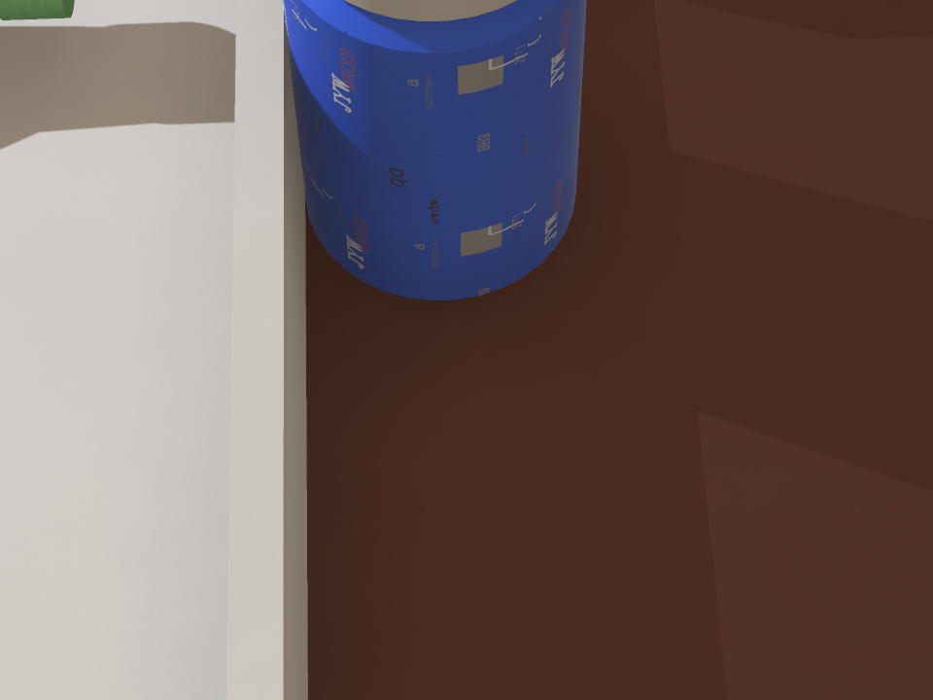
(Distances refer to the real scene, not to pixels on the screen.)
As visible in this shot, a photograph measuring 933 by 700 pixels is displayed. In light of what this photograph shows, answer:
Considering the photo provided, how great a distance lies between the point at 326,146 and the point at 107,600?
0.116 metres

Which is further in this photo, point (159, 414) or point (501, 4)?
point (159, 414)

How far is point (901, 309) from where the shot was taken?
58.5 centimetres

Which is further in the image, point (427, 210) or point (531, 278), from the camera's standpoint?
point (531, 278)

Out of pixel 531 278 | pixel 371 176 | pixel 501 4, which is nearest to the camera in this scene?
pixel 501 4

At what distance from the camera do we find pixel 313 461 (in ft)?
1.849

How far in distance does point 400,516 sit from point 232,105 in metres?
0.128

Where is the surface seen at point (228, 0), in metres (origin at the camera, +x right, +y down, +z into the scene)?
(-0.064, -0.094, 0.635)

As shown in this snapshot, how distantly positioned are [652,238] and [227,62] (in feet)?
0.403

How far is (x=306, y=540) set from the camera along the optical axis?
550 mm

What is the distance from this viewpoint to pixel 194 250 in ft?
1.943

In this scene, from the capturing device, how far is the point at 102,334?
579 millimetres

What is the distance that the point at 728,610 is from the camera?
1.779ft

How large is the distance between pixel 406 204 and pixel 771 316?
10.0 cm

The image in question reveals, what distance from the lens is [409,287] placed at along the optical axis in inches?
22.70

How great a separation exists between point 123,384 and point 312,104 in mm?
87

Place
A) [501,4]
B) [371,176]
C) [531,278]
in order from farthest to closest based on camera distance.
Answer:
[531,278]
[371,176]
[501,4]

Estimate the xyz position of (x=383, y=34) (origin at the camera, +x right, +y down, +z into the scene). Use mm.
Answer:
(-18, -67, 499)

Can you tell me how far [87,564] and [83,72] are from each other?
0.475 feet

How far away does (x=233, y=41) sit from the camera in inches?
24.69

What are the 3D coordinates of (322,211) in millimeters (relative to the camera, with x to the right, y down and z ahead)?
(-35, -34, 574)

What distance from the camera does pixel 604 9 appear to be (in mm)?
636
